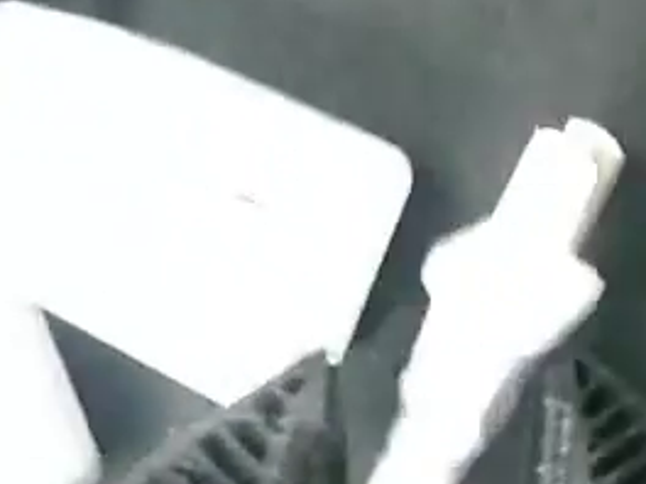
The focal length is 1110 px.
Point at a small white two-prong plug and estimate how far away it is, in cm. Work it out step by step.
Pixel: (478, 311)
Edges: (425, 294), (535, 373)
Apparent size = √((535 − 425)² + (373 − 294)²) = 135 px
Physical size ≈ 1.5 cm
Depth = focal length × physical size ÷ apparent size = 1110 × 1.5 ÷ 135 = 12.3 cm
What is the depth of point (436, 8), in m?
0.131
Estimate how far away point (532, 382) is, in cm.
13.3
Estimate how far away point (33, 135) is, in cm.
12.8
